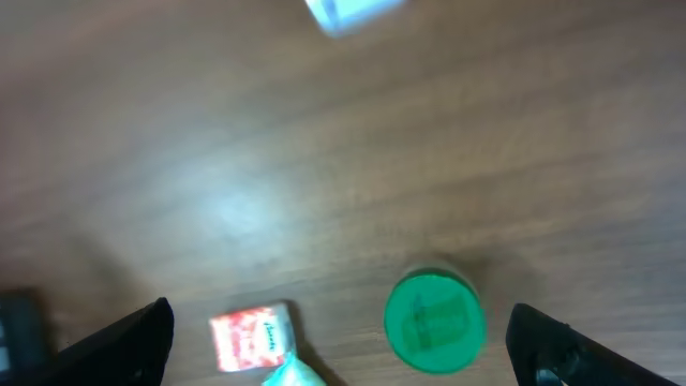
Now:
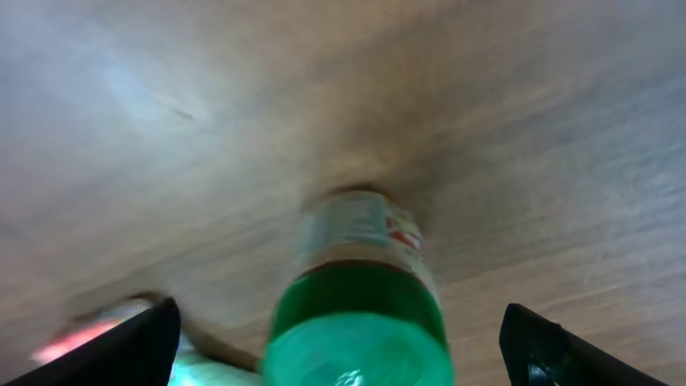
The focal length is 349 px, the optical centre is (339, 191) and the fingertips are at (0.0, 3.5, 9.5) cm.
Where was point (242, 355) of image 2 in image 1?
[329, 373]
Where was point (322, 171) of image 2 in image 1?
[423, 243]
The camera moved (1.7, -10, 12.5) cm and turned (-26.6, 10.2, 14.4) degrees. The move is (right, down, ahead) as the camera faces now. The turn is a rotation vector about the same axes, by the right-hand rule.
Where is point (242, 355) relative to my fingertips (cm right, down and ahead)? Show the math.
In image 1: (329, 373)
Lens distortion: small
Without the rotation = (329, 373) rotated by (26.6, -10.2, -14.4) degrees = (292, 203)
Shift in y = 203 − 355 = -152 px
Pixels from centre = 203 − 191 = 12 px
Depth = (focal length × move down − pixels from centre × move ahead) / shift = (349 × (-10) − 12 × 12.5) / (-152) = (-3490 − 150) / (-152) = -3640 / (-152) = 23.9 cm
Right of the camera = (x − centre x) × depth / focal length = (242 − 339) × 23.9 / 349 = -6.6 cm
Down from the camera = (y − centre y) × depth / focal length = (355 − 191) × 23.9 / 349 = 11.2 cm
Offset = (right, down, depth) − fingertips = (-6.6, 11.2, 23.9) − (0.0, 3.5, 9.5) = (-6.6, 7.7, 14.4) cm
Is that point where the fingertips would close? no
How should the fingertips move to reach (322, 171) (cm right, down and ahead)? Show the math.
In image 1: (423, 243)
Lens distortion: small
Without the rotation = (423, 243) rotated by (26.6, -10.2, -14.4) degrees = (351, 63)
Shift in y = 63 − 171 = -108 px
Pixels from centre = 63 − 191 = -128 px
Depth = (focal length × move down − pixels from centre × move ahead) / shift = (349 × (-10) − (-128) × 12.5) / (-108) = (-3490 − (-1600)) / (-108) = -1890 / (-108) = 17.5 cm
Right of the camera = (x − centre x) × depth / focal length = (322 − 339) × 17.5 / 349 = -0.9 cm
Down from the camera = (y − centre y) × depth / focal length = (171 − 191) × 17.5 / 349 = -1.0 cm
Offset = (right, down, depth) − fingertips = (-0.9, -1.0, 17.5) − (0.0, 3.5, 9.5) = (-0.9, -4.5, 8.0) cm
Is that point where the fingertips would close? no
